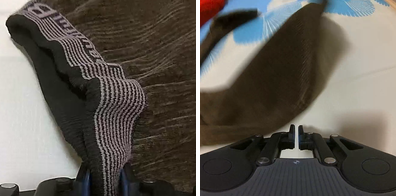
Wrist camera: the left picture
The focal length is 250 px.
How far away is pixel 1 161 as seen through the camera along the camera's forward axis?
0.228 metres

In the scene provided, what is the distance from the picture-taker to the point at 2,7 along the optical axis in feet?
0.965

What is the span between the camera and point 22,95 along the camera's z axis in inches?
10.03

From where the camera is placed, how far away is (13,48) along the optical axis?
274mm

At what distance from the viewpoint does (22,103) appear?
251 millimetres

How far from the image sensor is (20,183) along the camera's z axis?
0.223 m

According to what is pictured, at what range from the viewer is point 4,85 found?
25.7 cm

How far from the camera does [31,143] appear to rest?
23.7 cm
